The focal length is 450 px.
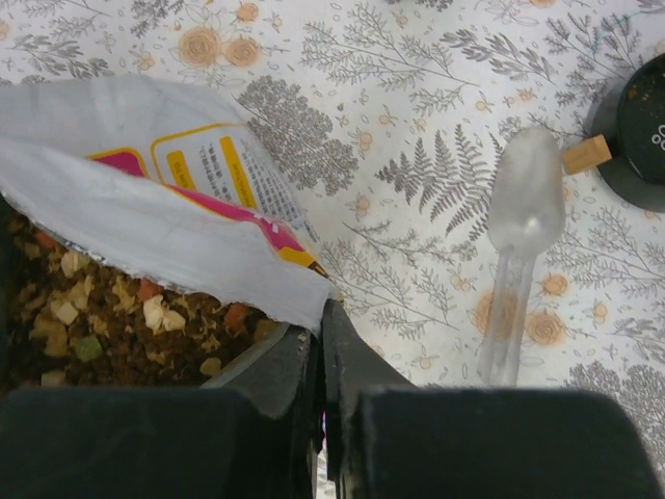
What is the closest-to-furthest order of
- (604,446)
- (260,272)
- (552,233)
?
(604,446) → (260,272) → (552,233)

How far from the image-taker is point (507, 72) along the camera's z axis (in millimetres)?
413

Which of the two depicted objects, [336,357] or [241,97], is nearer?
[336,357]

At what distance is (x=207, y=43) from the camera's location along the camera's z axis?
419mm

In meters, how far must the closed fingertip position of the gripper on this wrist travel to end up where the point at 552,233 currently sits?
0.287

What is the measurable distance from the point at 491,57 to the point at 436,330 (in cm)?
25.3

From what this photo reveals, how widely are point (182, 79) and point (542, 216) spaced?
0.342 metres

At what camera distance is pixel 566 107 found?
16.12 inches

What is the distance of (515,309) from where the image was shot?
0.394 m

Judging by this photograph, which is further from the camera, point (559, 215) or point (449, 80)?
point (449, 80)

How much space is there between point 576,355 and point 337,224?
238 millimetres

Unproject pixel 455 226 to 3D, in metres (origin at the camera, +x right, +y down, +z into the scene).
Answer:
(0.109, -0.021, 0.402)

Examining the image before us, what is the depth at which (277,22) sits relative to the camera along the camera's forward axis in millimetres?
420

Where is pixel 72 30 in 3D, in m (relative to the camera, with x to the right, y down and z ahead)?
(-0.248, -0.208, 0.422)

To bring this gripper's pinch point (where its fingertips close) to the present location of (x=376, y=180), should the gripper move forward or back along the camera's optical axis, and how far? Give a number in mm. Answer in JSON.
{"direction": "forward", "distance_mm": 257}

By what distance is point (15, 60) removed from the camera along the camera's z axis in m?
0.420

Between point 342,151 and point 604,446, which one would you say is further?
point 342,151

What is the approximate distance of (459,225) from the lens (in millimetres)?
402

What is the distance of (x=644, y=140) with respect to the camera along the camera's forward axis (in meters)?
0.378

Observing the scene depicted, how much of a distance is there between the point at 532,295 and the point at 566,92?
188 millimetres

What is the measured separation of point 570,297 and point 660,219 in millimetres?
107

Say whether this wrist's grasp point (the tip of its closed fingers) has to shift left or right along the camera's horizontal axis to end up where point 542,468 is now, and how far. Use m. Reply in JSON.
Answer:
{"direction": "right", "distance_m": 0.017}

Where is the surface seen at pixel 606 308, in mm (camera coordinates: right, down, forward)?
(240, 51, 393)

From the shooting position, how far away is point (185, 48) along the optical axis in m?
0.419

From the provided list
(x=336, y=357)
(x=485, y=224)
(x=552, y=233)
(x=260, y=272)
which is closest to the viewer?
(x=336, y=357)

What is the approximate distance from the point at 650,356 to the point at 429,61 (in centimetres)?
32.5

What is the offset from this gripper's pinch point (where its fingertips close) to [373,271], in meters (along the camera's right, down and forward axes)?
(0.039, 0.000, 0.250)
